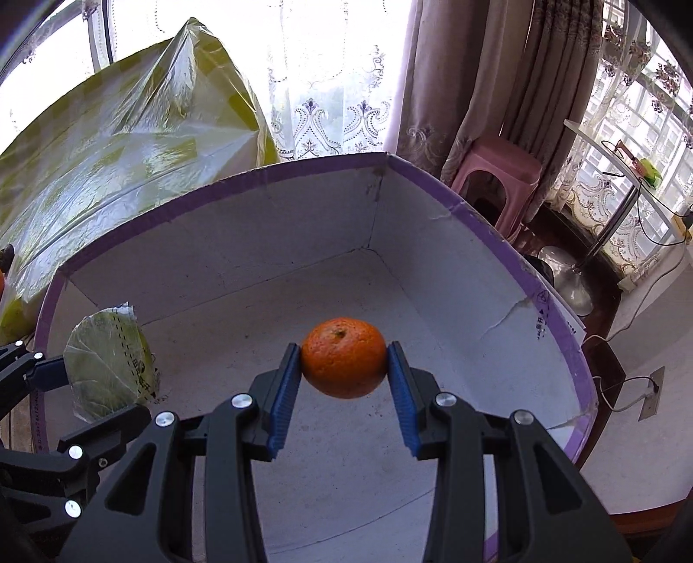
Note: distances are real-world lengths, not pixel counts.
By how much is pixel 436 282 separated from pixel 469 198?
1.145m

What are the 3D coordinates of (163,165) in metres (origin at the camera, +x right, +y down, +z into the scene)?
(-0.175, -0.115, 0.193)

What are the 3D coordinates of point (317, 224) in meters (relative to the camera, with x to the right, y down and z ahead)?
(-0.025, -0.054, 0.232)

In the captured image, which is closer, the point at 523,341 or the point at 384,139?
the point at 523,341

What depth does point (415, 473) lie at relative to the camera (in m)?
0.161

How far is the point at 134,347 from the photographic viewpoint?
95 mm

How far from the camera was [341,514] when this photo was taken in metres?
0.141

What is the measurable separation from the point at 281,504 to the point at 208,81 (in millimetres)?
404

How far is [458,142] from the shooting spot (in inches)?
31.21

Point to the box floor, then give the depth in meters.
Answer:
(347, 455), 0.170 meters

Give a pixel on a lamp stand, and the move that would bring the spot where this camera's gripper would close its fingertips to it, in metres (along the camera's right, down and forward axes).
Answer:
(572, 286), offset (1.146, -0.030, 0.860)

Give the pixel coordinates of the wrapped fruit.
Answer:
[108, 364]

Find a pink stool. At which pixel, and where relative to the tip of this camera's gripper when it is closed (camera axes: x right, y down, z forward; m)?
[498, 173], offset (0.533, -0.425, 0.633)

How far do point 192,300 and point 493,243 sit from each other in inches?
10.09

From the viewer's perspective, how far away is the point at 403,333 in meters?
0.230

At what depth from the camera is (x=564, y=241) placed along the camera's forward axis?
115.7 centimetres

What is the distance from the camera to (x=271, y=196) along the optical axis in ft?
0.628

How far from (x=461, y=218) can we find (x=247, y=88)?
253 millimetres

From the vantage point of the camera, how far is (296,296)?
0.248 meters

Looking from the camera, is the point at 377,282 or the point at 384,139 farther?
the point at 384,139

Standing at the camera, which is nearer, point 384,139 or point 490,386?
point 490,386
